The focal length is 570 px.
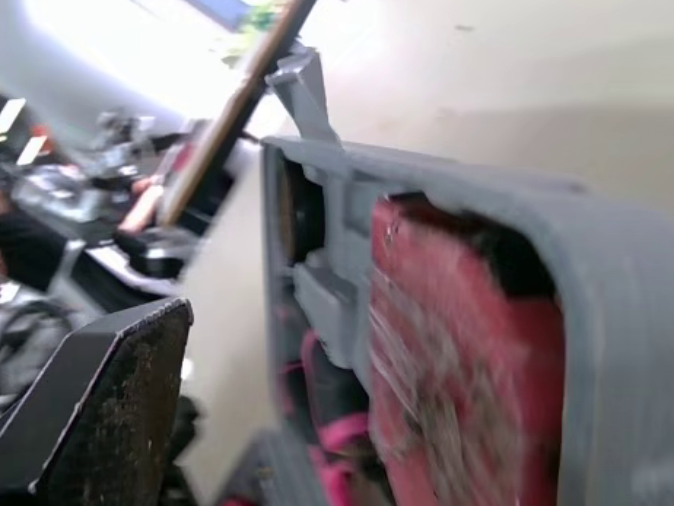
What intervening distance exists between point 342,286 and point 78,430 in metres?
0.103

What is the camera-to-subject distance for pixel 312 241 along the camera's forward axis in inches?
7.10

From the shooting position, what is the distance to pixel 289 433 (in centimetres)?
21.9

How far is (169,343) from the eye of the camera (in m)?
0.090

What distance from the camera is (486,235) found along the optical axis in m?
0.068

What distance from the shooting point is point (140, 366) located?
7.5 cm

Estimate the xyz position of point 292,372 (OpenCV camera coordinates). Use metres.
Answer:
(-0.017, 0.045, 0.213)

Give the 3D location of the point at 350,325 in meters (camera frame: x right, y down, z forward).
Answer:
(0.003, 0.019, 0.147)

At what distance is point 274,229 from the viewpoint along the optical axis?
19.7cm

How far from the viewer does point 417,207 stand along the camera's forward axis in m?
0.093

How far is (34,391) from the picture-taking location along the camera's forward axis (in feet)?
0.208

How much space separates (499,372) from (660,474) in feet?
0.062

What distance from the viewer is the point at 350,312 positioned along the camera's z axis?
0.485 ft

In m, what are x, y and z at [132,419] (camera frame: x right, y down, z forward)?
(-0.026, 0.021, 0.071)

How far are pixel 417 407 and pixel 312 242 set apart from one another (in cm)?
9.4

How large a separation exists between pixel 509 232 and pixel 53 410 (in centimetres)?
5.5

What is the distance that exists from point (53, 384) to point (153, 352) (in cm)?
1.8
